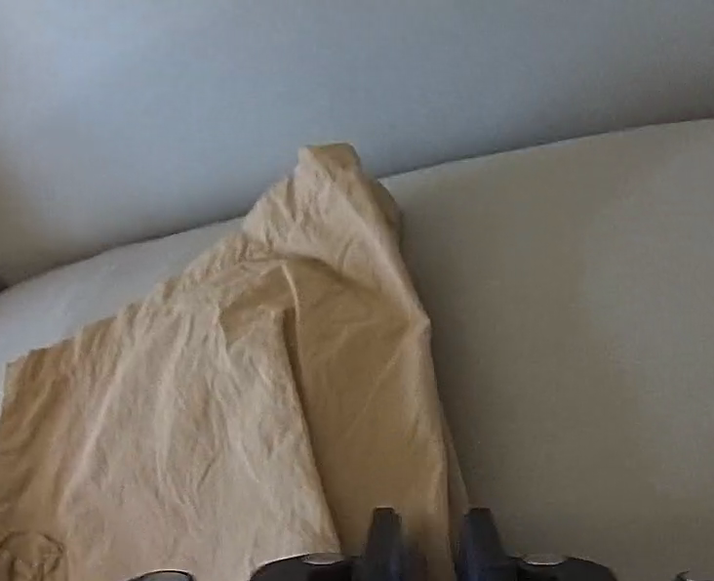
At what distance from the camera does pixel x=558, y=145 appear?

about 28.6 cm

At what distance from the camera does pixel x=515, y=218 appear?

about 27.2 cm

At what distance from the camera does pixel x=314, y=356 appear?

about 18.3 cm

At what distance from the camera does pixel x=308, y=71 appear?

about 36.6 cm

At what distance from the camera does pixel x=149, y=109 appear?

about 44.3 cm

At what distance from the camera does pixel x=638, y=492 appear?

about 17.6 cm

